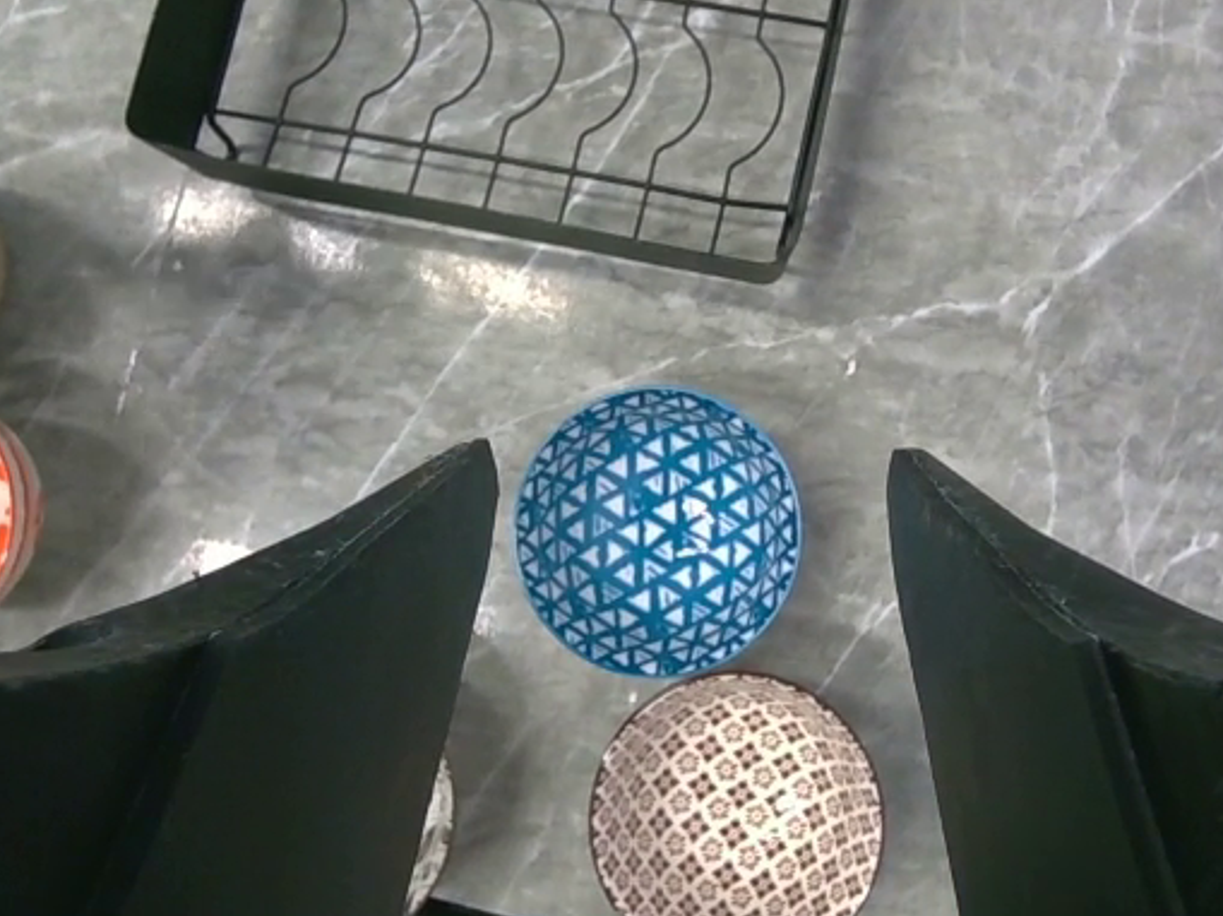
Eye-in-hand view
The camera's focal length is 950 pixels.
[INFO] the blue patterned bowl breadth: 0.117 m
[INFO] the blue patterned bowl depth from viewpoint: 0.434 m
